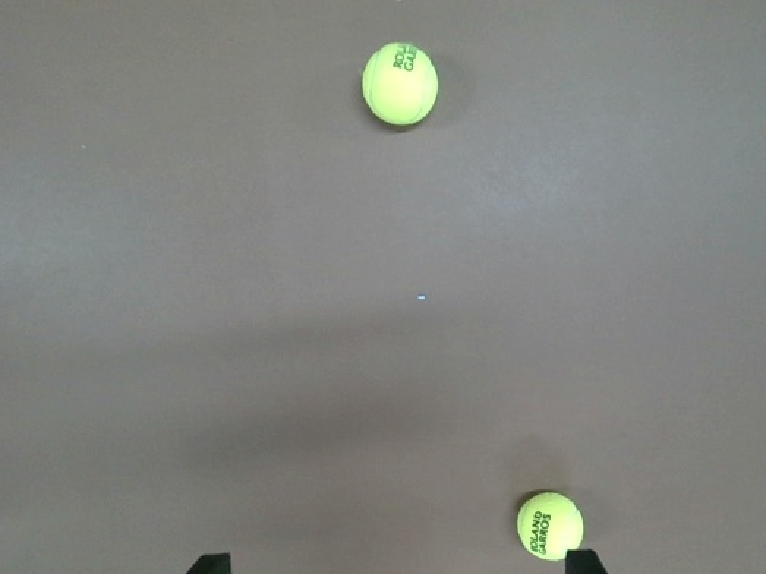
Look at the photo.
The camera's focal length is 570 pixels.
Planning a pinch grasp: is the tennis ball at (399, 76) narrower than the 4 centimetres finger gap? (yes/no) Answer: no
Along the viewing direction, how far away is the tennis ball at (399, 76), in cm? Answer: 48.8 centimetres
